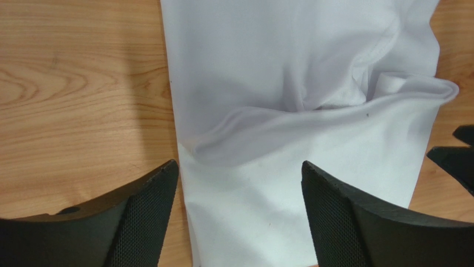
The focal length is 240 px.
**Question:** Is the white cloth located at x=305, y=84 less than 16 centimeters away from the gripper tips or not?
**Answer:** Yes

